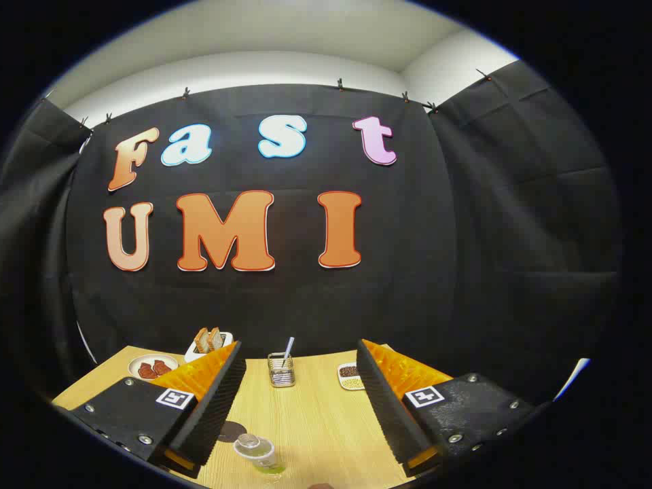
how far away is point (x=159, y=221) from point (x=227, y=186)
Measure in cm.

Point (x=227, y=186) and point (x=159, y=221) are 29.2 cm apart.

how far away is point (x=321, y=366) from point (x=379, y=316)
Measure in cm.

Point (x=379, y=316) and point (x=321, y=366) are 29.5 cm apart.

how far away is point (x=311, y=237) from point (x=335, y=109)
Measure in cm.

Point (x=335, y=109) and point (x=311, y=237) are 64.4 cm apart.

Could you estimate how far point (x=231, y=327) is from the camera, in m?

The camera is separated from point (x=231, y=327) by 0.669 m.

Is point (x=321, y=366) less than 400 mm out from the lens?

No

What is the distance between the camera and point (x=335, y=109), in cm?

Looking through the camera, point (x=335, y=109) is about 78.6 cm away.

